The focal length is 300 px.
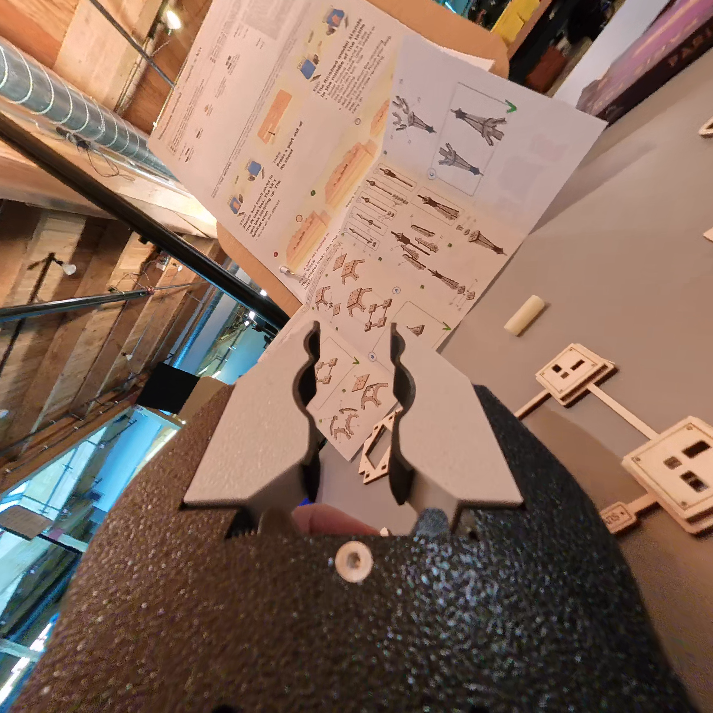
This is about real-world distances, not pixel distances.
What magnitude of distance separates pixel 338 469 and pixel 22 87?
2573mm

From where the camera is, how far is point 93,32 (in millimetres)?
2267

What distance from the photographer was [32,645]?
420.2cm

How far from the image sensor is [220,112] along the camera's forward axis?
1.342ft

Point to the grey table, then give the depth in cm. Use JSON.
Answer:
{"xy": [617, 270], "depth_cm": 15.5}

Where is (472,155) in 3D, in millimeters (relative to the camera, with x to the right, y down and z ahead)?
(96, -165, 246)

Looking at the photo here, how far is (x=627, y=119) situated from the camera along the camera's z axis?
0.231 meters

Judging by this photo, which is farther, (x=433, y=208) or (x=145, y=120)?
(x=145, y=120)

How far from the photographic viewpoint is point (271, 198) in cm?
37.8

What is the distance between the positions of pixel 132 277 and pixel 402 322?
6.147 metres

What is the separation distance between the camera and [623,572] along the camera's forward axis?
5.2cm

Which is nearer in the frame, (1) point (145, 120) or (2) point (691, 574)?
(2) point (691, 574)

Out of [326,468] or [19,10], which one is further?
[19,10]

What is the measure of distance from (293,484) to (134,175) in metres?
4.012

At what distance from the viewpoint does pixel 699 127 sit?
164 mm

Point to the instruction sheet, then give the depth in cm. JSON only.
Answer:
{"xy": [405, 231], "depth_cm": 29.1}

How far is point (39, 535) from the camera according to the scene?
2.465 m

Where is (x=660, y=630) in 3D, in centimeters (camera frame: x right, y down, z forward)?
(7.7, 7.0, 7.6)

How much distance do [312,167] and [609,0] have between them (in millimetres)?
5359
